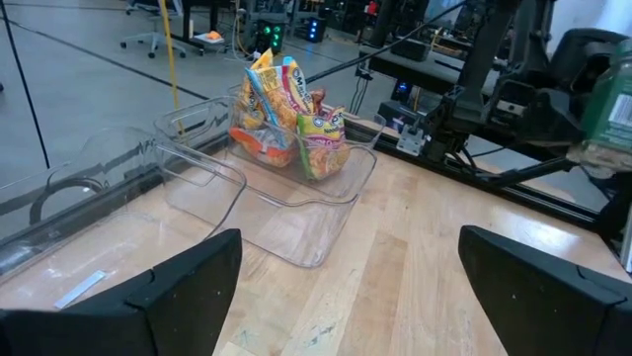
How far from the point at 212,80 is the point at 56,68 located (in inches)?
50.17

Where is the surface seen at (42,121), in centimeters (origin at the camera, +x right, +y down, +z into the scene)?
(-169.7, -36.7, 194.7)

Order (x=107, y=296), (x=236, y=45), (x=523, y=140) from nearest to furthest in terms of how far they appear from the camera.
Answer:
(x=107, y=296) → (x=523, y=140) → (x=236, y=45)

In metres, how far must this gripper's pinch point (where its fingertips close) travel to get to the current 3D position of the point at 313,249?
0.304

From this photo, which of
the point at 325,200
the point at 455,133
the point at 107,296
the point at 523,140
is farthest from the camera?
the point at 455,133

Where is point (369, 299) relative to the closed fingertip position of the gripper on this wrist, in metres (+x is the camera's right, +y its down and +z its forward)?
(0.047, 0.114, 0.249)

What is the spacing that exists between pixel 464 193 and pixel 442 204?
0.094 meters

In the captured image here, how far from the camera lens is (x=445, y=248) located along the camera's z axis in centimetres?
47.3

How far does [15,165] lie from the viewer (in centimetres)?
156.0

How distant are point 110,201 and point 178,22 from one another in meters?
4.329

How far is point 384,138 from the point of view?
75.0 centimetres

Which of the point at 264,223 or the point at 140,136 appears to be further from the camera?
the point at 264,223

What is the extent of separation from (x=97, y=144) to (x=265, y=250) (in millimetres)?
214

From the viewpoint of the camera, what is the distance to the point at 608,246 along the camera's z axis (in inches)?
23.56

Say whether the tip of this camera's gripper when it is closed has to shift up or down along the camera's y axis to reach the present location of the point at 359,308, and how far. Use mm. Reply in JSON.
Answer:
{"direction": "down", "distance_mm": 118}

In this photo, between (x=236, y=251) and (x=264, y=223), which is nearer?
(x=236, y=251)

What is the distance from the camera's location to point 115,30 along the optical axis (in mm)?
3906

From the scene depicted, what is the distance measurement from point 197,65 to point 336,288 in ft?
12.362

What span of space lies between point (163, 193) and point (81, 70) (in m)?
3.075

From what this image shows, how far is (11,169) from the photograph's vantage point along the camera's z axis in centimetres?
152.8

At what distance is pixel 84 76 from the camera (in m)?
2.624

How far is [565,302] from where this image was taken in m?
0.066

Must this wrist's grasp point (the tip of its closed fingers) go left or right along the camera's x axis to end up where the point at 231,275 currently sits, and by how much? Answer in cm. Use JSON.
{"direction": "left", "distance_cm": 3.6}

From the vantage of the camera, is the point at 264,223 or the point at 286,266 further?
the point at 264,223

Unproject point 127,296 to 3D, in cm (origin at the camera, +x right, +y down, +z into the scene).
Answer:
(-3.7, 2.3, 6.2)

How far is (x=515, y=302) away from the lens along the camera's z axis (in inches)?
3.15

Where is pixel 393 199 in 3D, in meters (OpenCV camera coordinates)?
(0.130, 0.032, 0.556)
